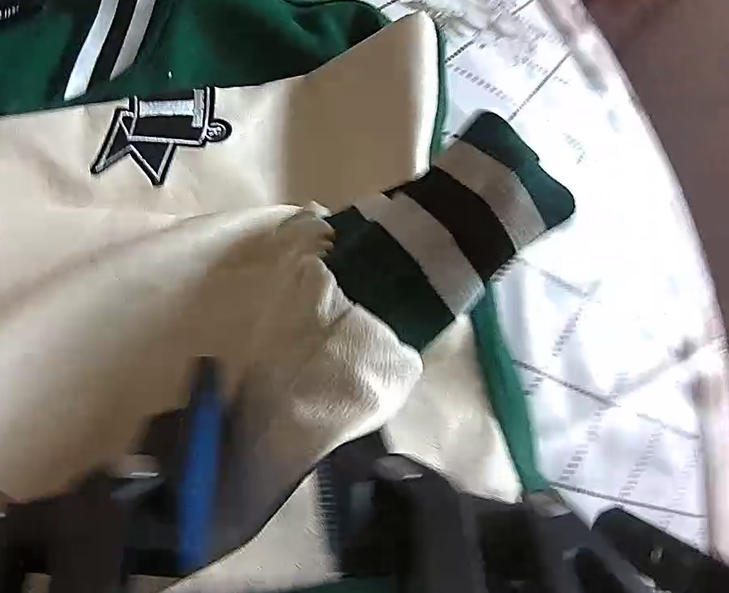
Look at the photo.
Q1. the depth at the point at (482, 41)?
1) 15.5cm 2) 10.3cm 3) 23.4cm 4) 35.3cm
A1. 4

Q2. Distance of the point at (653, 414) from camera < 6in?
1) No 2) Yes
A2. 1

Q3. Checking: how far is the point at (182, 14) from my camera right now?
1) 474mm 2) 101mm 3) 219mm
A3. 3

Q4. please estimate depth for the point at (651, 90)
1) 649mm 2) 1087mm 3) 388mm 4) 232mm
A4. 2

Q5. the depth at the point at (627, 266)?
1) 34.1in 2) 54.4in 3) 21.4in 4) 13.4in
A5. 4

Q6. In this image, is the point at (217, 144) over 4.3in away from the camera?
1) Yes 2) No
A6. 1

